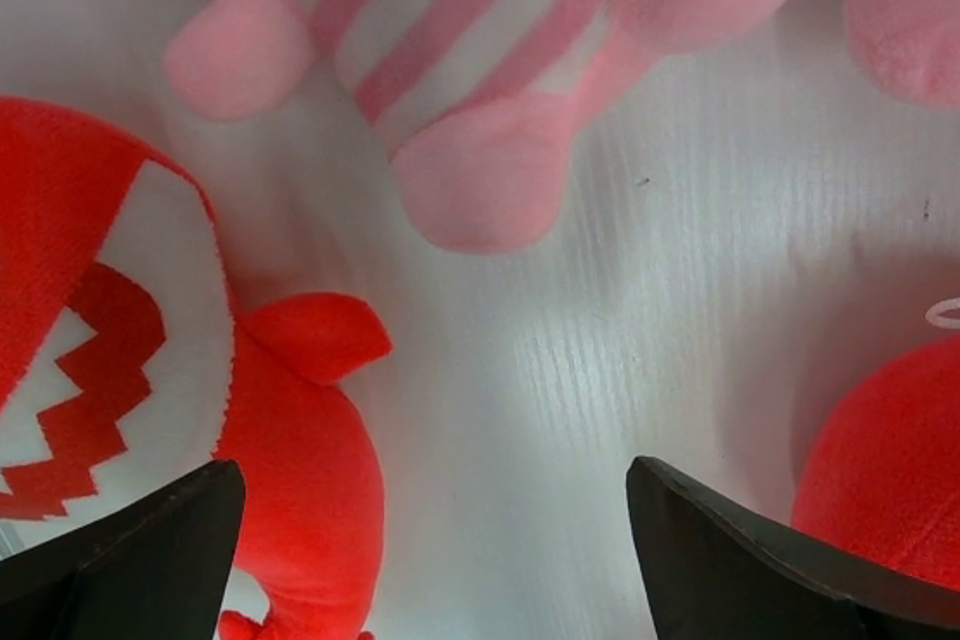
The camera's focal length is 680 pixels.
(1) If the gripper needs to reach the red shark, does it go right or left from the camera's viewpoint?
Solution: Left.
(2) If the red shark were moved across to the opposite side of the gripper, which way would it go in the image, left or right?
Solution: Right.
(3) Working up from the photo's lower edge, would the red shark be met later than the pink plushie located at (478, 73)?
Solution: No.
